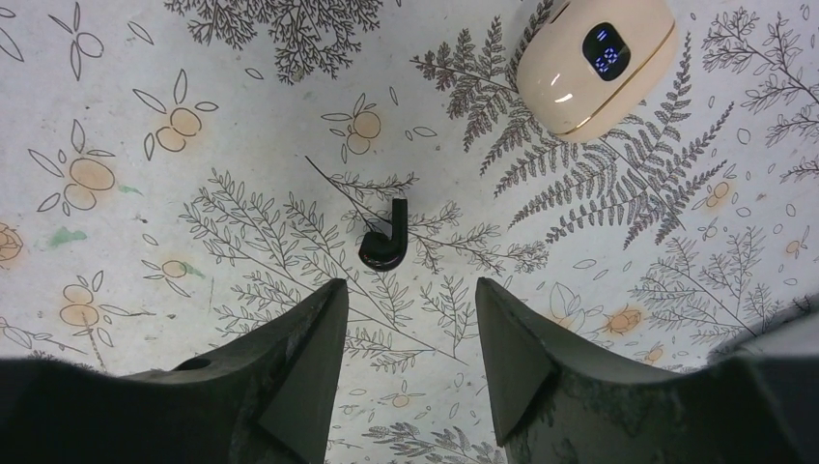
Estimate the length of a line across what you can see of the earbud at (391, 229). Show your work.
Physical span ≈ 3.1 cm
Edges: (372, 269), (406, 202)
Span in pixels = √((406 − 372)² + (269 − 202)²) = 75 px
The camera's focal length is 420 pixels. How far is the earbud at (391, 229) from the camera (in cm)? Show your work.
Distance from the camera = focal length × physical span / span in pixels = 420 × 3.1 / 75 = 17.4 cm
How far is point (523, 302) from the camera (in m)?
0.211
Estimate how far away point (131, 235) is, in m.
0.153
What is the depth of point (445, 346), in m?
0.214
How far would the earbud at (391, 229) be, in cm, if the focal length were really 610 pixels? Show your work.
Distance from the camera = focal length × physical span / span in pixels = 610 × 3.1 / 75 = 25.2 cm
